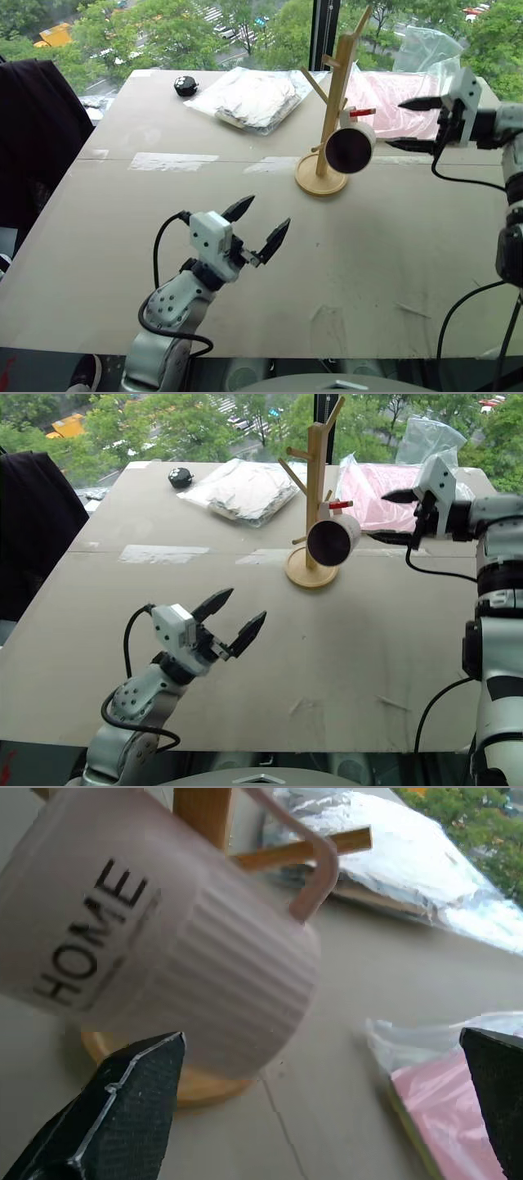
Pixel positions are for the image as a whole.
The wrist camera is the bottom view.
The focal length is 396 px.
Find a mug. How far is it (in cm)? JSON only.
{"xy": [129, 951], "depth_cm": 12.0}
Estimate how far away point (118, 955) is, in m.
0.120
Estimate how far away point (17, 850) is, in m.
0.104
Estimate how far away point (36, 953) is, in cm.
11.3
